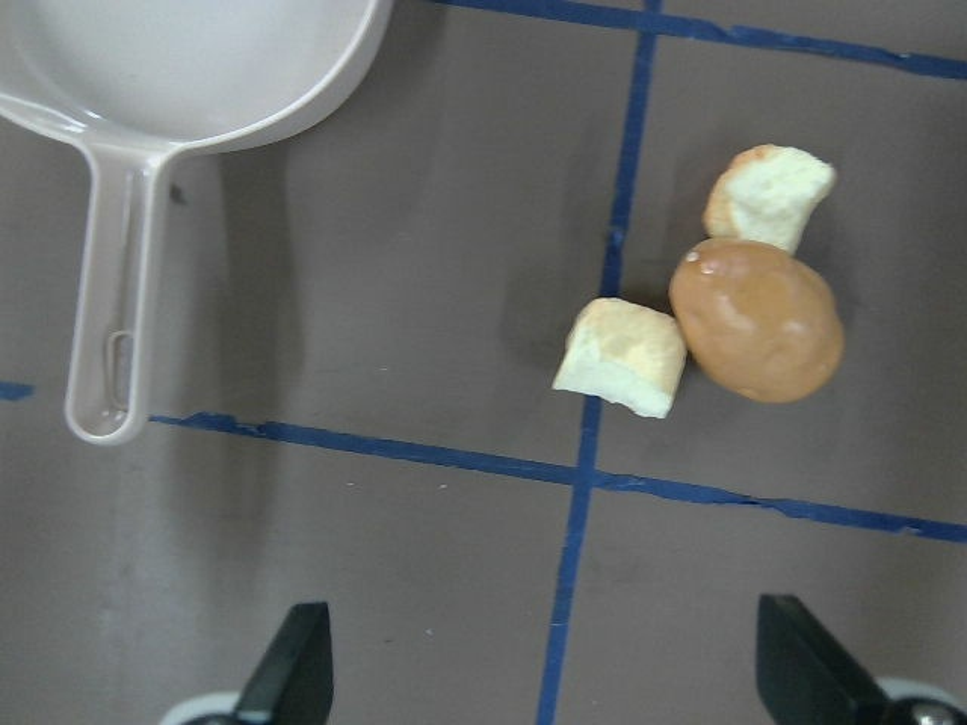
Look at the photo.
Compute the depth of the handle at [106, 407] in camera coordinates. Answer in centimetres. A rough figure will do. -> Maybe 33 cm.
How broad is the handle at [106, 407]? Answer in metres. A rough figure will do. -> Probably around 0.04 m.
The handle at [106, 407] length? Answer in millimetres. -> Around 133 mm long.
